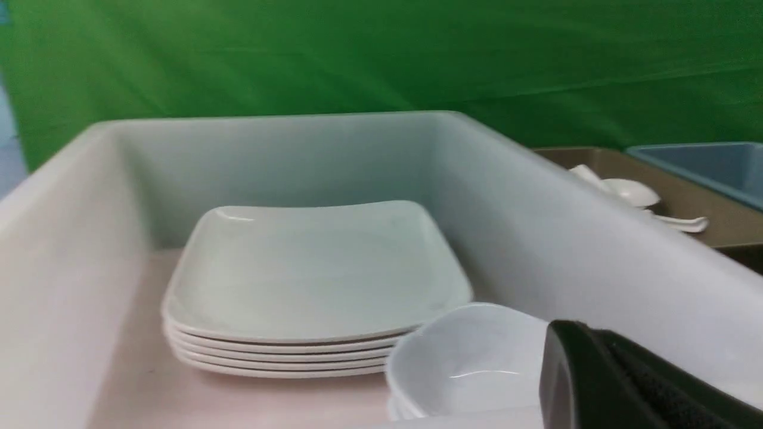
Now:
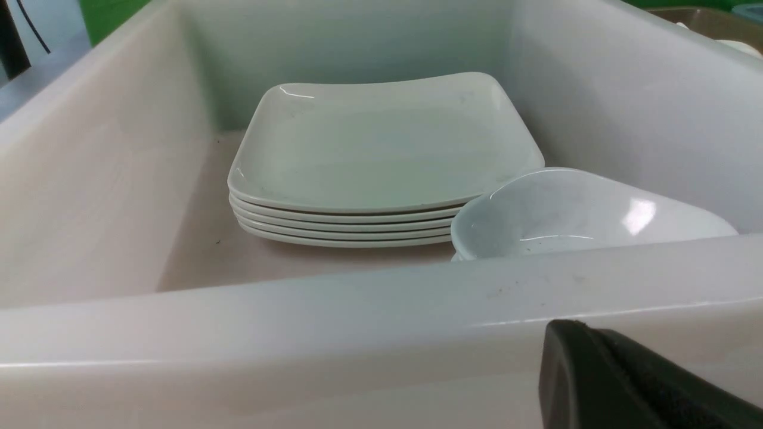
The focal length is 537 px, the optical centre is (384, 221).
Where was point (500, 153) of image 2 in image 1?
[429, 278]
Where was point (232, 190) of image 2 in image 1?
[169, 320]
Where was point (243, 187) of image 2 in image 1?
[180, 317]
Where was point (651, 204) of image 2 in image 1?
hidden
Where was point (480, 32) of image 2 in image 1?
[408, 162]
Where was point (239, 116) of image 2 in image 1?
[176, 234]
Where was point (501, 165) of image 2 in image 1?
[431, 291]
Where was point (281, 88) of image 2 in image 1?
[220, 211]
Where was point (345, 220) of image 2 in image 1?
[284, 351]
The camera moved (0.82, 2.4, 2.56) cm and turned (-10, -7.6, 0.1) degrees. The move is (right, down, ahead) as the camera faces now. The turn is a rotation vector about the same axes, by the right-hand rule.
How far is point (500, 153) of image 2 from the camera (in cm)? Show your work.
Same point in image 1: (429, 278)
Lens distortion: small
With the camera's turn undone = (429, 278) rotated by (10, 7.6, -0.1) degrees = (502, 184)
Shift in y = 184 - 153 = 31 px
Pixels from centre = 184 - 221 = -37 px
Depth = (focal length * move down - pixels from centre * move ahead) / shift = (537 * 2.4 - (-37) * 2.56) / 31 = (1288.8 - (-94.72)) / 31 = 1383.52 / 31 = 44.6 cm
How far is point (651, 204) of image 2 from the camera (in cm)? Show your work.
Same point in image 1: hidden, so can't triangulate
Depth: about 29.1 cm
